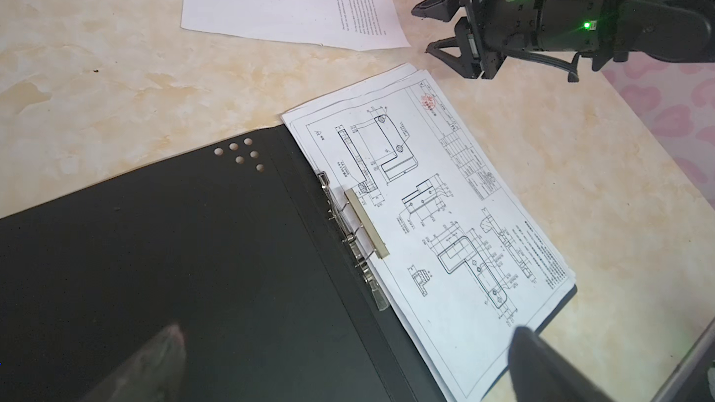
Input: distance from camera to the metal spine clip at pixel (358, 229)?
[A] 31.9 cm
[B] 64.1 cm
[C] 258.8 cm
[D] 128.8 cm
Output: [A] 31.9 cm
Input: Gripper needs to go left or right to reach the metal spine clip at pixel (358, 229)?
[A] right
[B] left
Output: [A] right
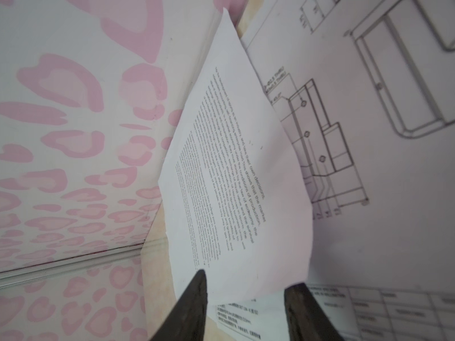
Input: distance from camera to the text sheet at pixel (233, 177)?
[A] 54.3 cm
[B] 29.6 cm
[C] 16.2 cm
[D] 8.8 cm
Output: [C] 16.2 cm
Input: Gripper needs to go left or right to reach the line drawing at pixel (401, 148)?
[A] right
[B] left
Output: [A] right
